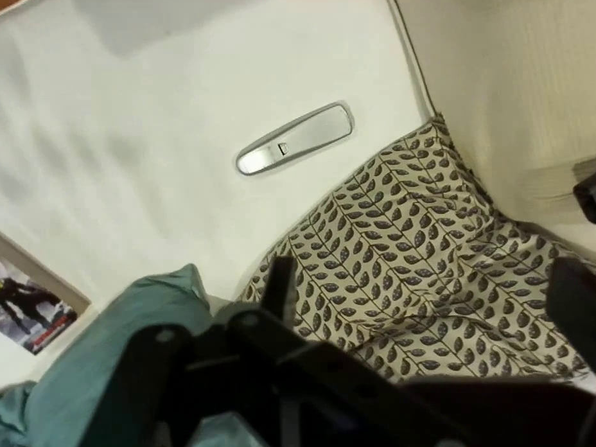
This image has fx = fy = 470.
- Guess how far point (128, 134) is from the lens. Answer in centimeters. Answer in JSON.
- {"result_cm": 64.4}
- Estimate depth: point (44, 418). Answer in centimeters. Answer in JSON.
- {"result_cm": 68.6}
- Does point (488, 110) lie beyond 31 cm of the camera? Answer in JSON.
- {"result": true}
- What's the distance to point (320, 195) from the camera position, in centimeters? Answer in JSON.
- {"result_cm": 68.7}
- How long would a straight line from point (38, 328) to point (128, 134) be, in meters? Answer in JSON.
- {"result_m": 0.334}
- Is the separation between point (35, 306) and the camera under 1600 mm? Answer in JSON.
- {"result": true}
